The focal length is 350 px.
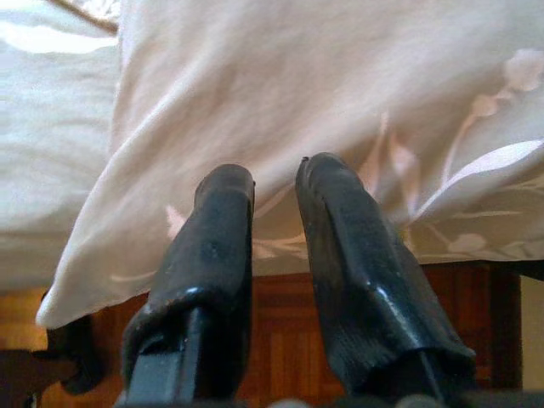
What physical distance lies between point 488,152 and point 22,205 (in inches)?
9.59

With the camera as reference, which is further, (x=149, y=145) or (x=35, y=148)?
(x=35, y=148)

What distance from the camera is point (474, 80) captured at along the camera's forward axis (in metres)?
0.131

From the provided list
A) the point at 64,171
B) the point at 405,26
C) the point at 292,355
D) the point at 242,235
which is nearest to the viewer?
the point at 242,235

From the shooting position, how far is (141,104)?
15.5cm

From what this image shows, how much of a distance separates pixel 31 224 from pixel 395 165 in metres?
0.203

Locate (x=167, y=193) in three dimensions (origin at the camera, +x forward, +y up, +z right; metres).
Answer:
(0.149, 0.003, -0.045)

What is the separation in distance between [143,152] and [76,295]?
0.078m

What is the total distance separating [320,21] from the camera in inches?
5.33

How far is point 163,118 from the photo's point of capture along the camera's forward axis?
0.477 ft

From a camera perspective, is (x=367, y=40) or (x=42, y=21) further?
(x=42, y=21)

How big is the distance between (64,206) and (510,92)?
229mm

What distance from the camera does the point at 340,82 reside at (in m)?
0.136

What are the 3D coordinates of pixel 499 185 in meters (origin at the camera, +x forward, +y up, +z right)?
(0.144, 0.006, 0.096)

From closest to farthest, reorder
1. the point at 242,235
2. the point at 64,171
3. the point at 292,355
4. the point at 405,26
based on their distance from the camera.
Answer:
the point at 242,235 < the point at 405,26 < the point at 64,171 < the point at 292,355

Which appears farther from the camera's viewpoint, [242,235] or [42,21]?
[42,21]

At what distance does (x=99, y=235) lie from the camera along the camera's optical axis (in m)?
0.153

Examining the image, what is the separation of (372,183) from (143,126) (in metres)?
0.102

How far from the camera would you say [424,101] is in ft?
0.432

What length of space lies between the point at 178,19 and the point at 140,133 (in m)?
0.052

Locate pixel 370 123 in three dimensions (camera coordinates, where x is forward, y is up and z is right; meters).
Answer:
(0.134, 0.030, 0.039)

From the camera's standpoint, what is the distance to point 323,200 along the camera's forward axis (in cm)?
7.3

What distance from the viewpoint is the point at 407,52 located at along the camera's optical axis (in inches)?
5.20
